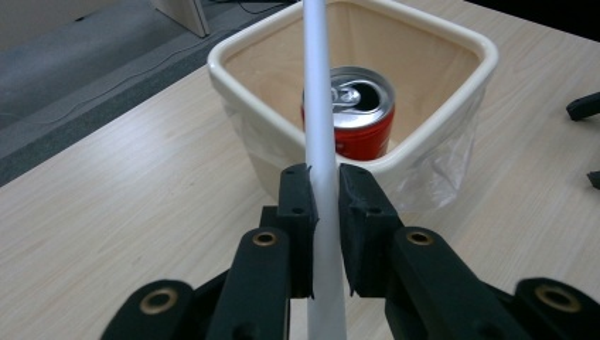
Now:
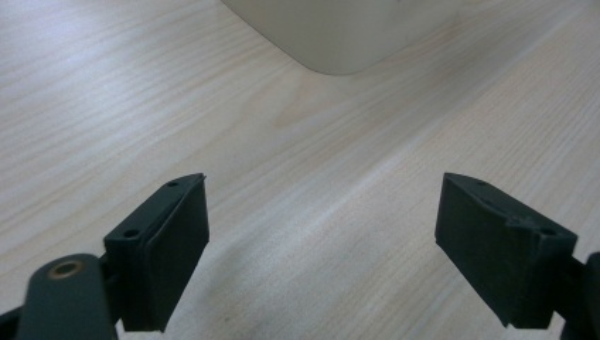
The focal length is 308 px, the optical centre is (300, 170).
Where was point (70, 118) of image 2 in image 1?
hidden
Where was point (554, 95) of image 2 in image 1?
[492, 248]
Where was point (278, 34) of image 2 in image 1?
hidden
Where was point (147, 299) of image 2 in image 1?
on the gripper
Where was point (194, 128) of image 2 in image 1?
hidden
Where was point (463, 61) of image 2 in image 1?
[432, 226]
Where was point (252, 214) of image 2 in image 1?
out of view
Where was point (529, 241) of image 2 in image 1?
on the gripper
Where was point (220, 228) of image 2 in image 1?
out of view
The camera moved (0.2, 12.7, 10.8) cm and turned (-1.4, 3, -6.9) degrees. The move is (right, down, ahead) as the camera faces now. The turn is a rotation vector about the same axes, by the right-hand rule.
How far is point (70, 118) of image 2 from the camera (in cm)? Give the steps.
Same point in image 1: hidden, so can't triangulate
Depth by eye ≈ 15.3 cm
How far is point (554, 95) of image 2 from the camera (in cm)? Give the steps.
Same point in image 1: (492, 248)
Lens distortion: small
Corrected for the turn = (492, 248) rotated by (1.4, -3, 6.9) degrees = (459, 259)
Disparity in y = 259 - 95 = 164 px
Pixels from centre = 259 - 170 = 89 px
Depth = (focal length · move down - pixels from centre · move ahead) / disparity = (308 · 12.7 - 89 · 10.8) / 164 = (3911.6 - 961.2) / 164 = 2950.4 / 164 = 18.0 cm
